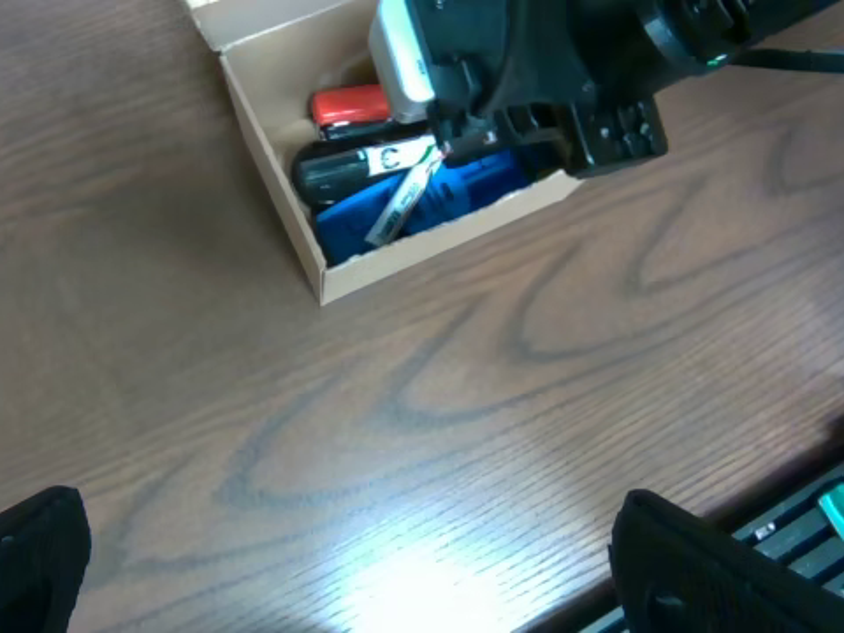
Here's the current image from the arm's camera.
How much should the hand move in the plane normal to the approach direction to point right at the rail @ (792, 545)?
Right 28.1 cm and down 21.3 cm

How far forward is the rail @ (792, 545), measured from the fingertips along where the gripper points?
Roughly 18.6 cm

